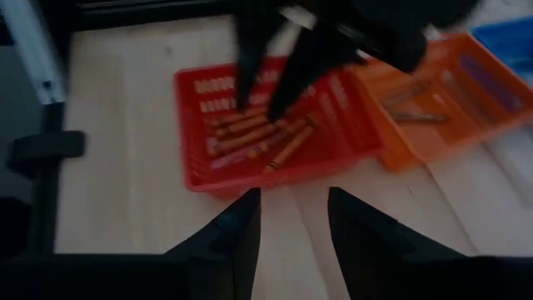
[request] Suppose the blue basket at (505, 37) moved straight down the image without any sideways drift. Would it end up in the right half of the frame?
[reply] Yes
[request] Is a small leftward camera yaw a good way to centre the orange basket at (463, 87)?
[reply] No
